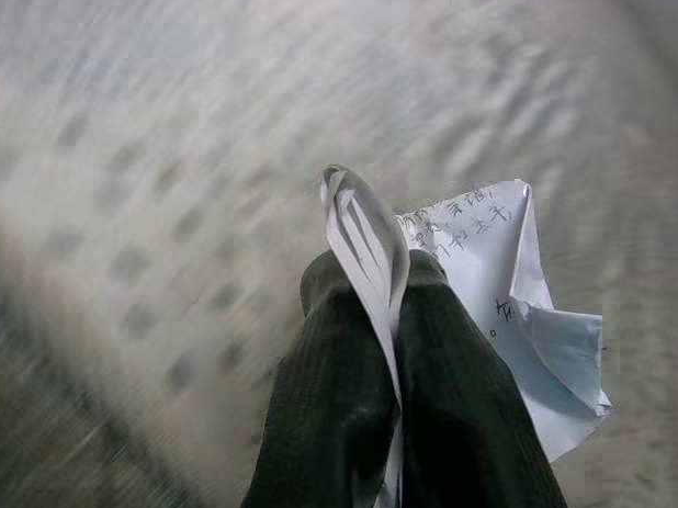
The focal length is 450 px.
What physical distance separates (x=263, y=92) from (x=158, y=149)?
5.5cm

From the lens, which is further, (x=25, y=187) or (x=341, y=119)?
(x=341, y=119)

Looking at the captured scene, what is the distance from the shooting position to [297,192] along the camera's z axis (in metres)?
0.163

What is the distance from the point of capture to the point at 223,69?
0.166 meters

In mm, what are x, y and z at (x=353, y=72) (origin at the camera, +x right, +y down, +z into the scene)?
(7, -88, 217)

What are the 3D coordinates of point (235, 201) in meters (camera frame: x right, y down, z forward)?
(-0.034, -0.017, 0.145)

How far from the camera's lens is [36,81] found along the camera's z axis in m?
0.123

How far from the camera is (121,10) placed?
149mm

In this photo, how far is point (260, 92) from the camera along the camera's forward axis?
173 mm

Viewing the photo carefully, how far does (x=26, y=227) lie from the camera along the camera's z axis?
0.356 feet

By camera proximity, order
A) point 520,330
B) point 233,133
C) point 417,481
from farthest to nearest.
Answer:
point 233,133 → point 520,330 → point 417,481

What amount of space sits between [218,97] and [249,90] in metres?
0.015

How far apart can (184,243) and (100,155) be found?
1.33 inches

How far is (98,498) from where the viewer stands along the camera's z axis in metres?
0.102

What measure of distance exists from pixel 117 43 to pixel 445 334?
0.142m

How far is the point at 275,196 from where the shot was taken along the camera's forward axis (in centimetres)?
15.6

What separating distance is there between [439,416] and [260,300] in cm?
8.7

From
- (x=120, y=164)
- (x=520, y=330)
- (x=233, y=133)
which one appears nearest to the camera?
(x=520, y=330)

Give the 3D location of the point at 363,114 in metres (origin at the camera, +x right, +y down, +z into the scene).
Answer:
(0.011, -0.064, 0.207)

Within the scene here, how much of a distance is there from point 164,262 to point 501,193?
9.4 centimetres

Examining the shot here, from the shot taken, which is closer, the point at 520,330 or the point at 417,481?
the point at 417,481

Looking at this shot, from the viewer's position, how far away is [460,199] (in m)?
0.123

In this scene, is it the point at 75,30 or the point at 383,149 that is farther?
the point at 383,149
